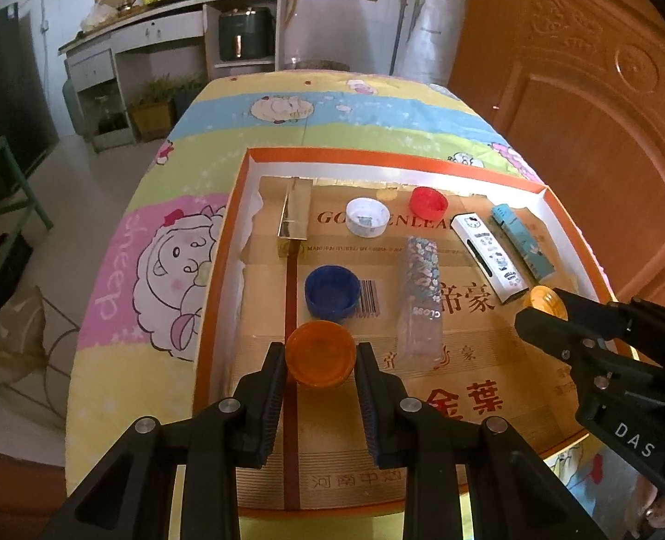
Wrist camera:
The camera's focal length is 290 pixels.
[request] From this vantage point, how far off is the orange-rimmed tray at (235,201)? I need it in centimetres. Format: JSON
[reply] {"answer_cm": 17.2}
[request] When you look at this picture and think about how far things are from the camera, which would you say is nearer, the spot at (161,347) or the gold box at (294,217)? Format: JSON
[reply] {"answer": "spot at (161,347)"}
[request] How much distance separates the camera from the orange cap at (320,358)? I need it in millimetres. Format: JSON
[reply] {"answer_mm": 113}
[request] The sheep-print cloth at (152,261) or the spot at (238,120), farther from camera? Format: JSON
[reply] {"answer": "spot at (238,120)"}
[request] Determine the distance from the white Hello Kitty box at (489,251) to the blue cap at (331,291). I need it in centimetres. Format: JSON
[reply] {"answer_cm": 12.3}
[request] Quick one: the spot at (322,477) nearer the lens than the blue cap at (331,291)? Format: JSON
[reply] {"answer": true}
